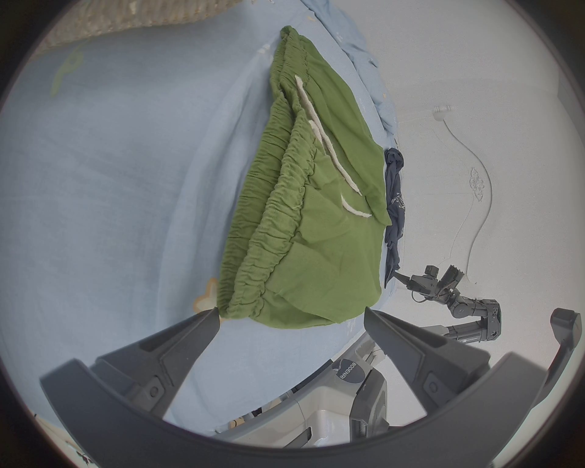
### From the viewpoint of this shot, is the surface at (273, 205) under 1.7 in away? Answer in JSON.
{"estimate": false}

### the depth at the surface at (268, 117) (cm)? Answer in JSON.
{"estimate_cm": 12.8}

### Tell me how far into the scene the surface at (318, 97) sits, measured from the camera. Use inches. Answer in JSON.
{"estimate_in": 5.4}

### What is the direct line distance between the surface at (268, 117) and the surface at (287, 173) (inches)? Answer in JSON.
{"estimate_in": 3.0}

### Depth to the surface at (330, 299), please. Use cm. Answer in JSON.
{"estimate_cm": 15.0}

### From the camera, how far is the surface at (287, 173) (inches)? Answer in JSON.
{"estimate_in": 4.1}

